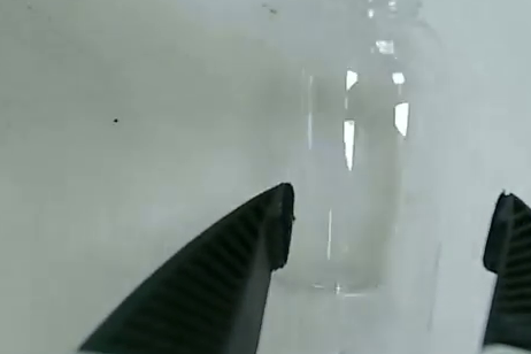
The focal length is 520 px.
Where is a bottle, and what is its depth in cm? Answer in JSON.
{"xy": [363, 155], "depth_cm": 16.4}
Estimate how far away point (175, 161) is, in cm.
16.0
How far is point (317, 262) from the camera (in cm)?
17.3
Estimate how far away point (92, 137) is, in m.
0.16
